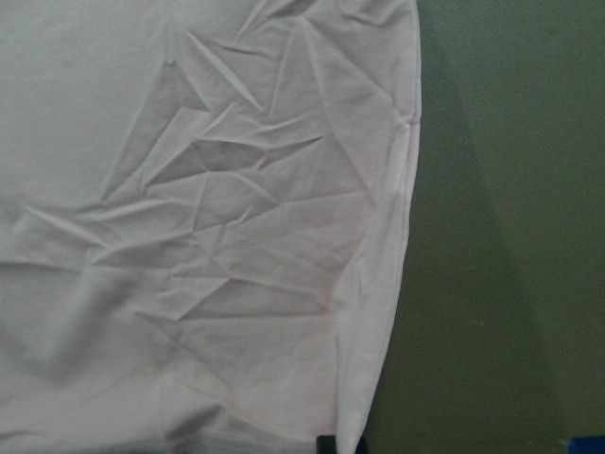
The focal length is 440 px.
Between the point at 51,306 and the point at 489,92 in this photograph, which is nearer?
the point at 489,92

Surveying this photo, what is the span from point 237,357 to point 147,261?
0.209ft

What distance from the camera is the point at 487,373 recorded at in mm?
188

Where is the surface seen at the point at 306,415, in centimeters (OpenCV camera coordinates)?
(0.1, 8.7, 20.0)

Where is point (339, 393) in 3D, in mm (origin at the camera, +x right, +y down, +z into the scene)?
(15, 68, 176)

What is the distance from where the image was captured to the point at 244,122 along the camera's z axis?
0.206 m

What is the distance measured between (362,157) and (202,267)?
0.091m

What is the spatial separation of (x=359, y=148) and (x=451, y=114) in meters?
0.043

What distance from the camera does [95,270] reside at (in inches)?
8.50

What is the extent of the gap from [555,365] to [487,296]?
40 millimetres

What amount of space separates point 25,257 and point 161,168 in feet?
0.278

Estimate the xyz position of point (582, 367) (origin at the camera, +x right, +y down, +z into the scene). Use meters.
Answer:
(0.117, 0.060, 0.183)

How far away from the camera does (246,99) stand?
20.7 centimetres

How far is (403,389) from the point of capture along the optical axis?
19.3 cm

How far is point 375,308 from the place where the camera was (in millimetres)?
184

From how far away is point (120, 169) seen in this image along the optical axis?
21.5 cm

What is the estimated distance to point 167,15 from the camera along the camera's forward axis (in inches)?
8.39

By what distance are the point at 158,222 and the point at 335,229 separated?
86 mm

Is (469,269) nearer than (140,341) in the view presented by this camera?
Yes

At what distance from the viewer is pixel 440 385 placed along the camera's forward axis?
19.1 cm
